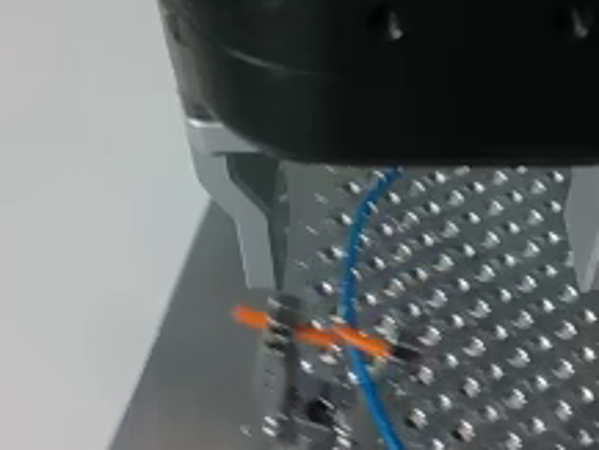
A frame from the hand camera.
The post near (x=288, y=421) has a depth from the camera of 0.209 meters.
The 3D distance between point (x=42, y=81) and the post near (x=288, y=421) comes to 0.285 meters.
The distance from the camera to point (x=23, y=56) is 0.444 meters.
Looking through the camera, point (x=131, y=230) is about 0.385 meters away.
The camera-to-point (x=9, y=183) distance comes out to 0.395 meters.
